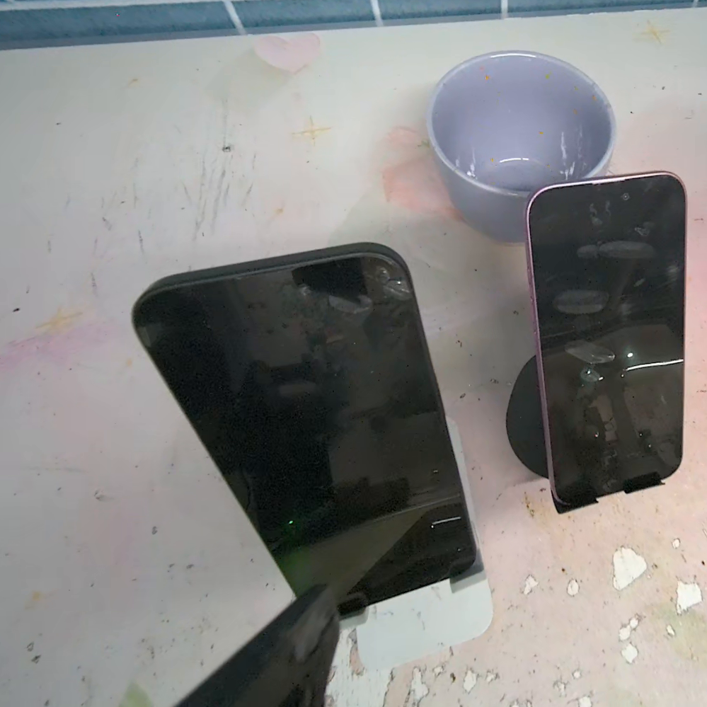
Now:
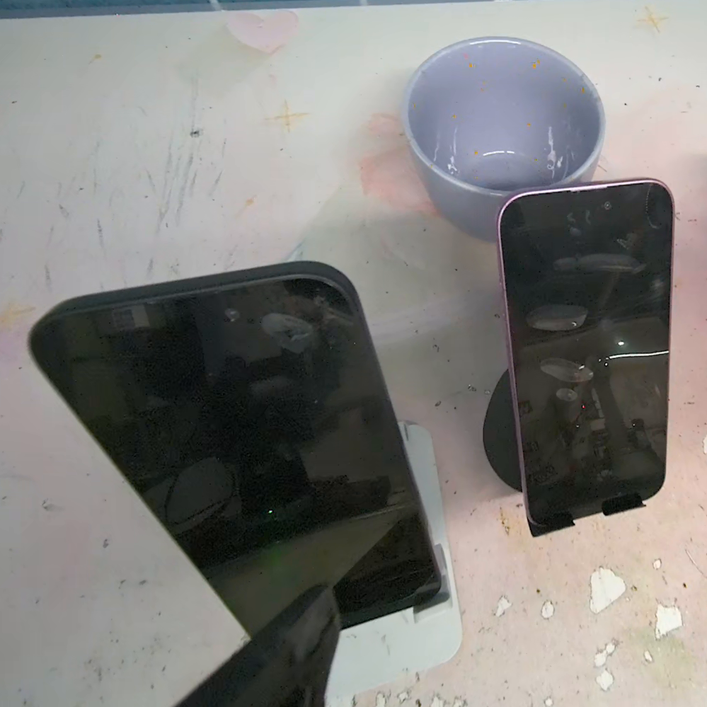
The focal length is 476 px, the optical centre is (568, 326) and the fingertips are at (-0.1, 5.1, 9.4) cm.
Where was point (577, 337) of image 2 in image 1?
[599, 321]
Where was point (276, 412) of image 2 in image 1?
[314, 403]
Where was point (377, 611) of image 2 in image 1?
[414, 583]
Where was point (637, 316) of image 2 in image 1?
[655, 301]
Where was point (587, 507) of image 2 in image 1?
[609, 485]
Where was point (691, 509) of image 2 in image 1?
out of view
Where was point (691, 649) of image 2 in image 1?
out of view
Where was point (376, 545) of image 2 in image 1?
[400, 540]
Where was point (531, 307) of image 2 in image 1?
[556, 292]
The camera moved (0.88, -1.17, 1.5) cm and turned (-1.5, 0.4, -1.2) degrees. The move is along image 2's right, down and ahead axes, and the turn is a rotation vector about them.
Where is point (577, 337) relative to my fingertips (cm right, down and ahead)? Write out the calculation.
Same point in image 1: (599, 321)
Lens distortion: small
With the camera's turn undone = (599, 321) rotated by (1.5, -0.4, 1.2) degrees = (596, 309)
Shift in y = 309 - 337 = -28 px
Pixels from centre = 309 - 326 = -17 px
Depth = (focal length * move down - pixels from centre * move ahead) / shift = (476 * (-1.17) - (-17) * 1.5) / (-28) = (-556.92 - (-25.5)) / (-28) = -531.42 / (-28) = 19.0 cm
Right of the camera = (x - centre x) * depth / focal length = (577 - 568) * 19.0 / 476 = 0.4 cm
Down from the camera = (y - centre y) * depth / focal length = (337 - 326) * 19.0 / 476 = 0.4 cm
Offset = (right, down, depth) - fingertips = (0.4, 0.4, 19.0) - (-0.1, 5.1, 9.4) = (0.5, -4.7, 9.6) cm
Between the fingers? no
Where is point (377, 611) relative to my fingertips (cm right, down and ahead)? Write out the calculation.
Same point in image 1: (414, 583)
Lens distortion: small
With the camera's turn undone = (414, 583) rotated by (1.5, -0.4, 1.2) degrees = (407, 564)
Shift in y = 564 - 611 = -47 px
Pixels from centre = 564 - 326 = 238 px
Depth = (focal length * move down - pixels from centre * move ahead) / shift = (476 * (-1.17) - 238 * 1.5) / (-47) = (-556.92 - 357) / (-47) = -913.92 / (-47) = 19.4 cm
Right of the camera ≈ -7.7 cm
Down from the camera ≈ 10.7 cm
Offset = (right, down, depth) - fingertips = (-7.7, 10.7, 19.4) - (-0.1, 5.1, 9.4) = (-7.6, 5.6, 10.0) cm
Between the fingers? no
